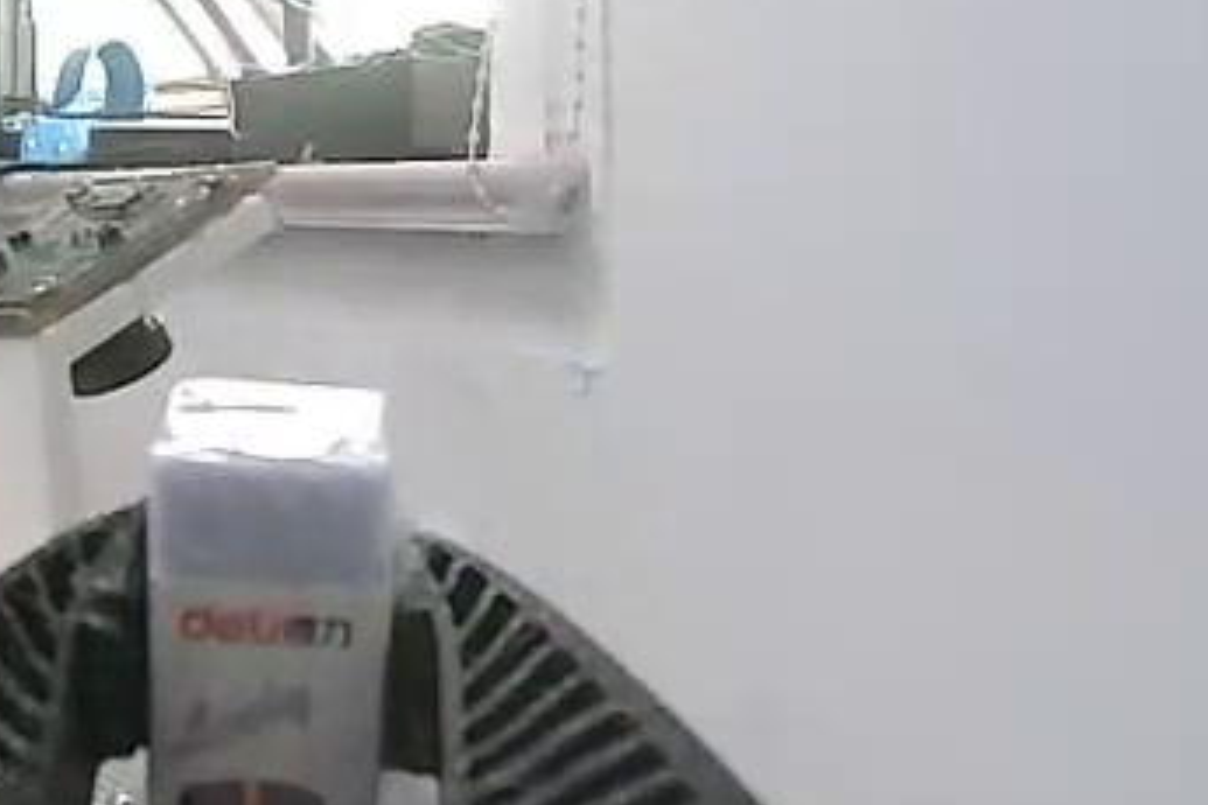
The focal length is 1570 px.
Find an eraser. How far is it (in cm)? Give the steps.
Pixel: (260, 792)
Opposite edges: (152, 725), (383, 729)
Apparent span = sqrt((383 - 152)^2 + (729 - 725)^2) = 231 px
Real span: about 1.7 cm
Depth = focal length * real span / apparent span = 1570 * 1.7 / 231 = 11.6 cm
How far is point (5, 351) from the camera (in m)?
0.167
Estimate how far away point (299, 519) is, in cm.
11.4
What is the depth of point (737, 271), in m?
0.633
